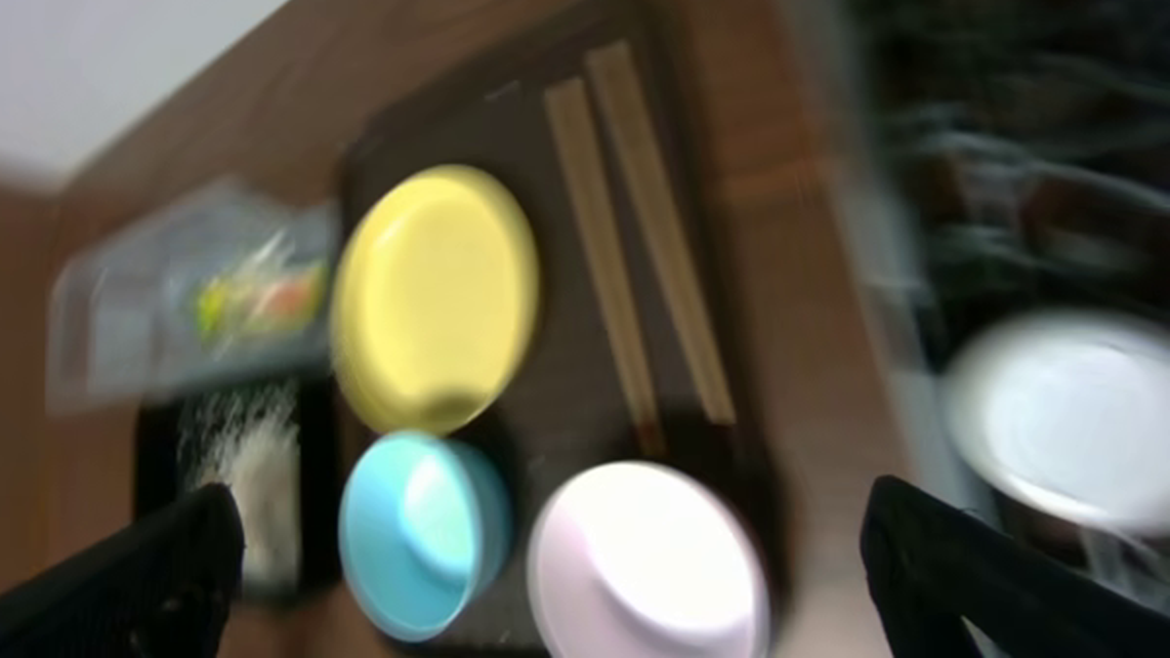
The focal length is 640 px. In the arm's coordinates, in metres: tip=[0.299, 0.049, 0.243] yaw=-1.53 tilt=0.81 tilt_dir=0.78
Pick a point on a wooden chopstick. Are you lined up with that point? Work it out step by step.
Wooden chopstick: pixel (608, 61)
Going straight down, the gripper lands at: (848, 438)
Offset right in the picture ≈ -0.123 m
Offset up in the picture ≈ 0.224 m
Picture right, in the arm's axes = (cos(yaw), sin(yaw)) = (cos(-1.53), sin(-1.53)) = (0.041, -0.999)
Picture up, in the arm's axes = (-sin(yaw), cos(yaw)) = (0.999, 0.041)
Move = offset right × picture right + offset up × picture up = -0.123 × (0.041, -0.999) + 0.224 × (0.999, 0.041) = (0.219, 0.132) m
Target = tip + move = (0.299, 0.049) + (0.219, 0.132) = (0.518, 0.181) m
Length of the move = √(0.219² + 0.132²) = 0.256 m
Lined up (within 0.02 m)? 0.256 ≥ 0.02, so no
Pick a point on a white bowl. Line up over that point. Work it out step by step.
White bowl: pixel (647, 580)
Going straight down, the gripper lands at: (848, 438)
Offset right in the picture ≈ -0.102 m
Offset up in the picture ≈ -0.080 m
Picture right, in the arm's axes = (cos(yaw), sin(yaw)) = (cos(-1.53), sin(-1.53)) = (0.041, -0.999)
Picture up, in the arm's axes = (-sin(yaw), cos(yaw)) = (0.999, 0.041)
Move = offset right × picture right + offset up × picture up = -0.102 × (0.041, -0.999) + (-0.080) × (0.999, 0.041) = (-0.084, 0.099) m
Target = tip + move = (0.299, 0.049) + (-0.084, 0.099) = (0.215, 0.148) m
Length of the move = √((-0.084)² + 0.099²) = 0.130 m
Lined up before the move (within 0.02 m)? 0.130 ≥ 0.02, so no
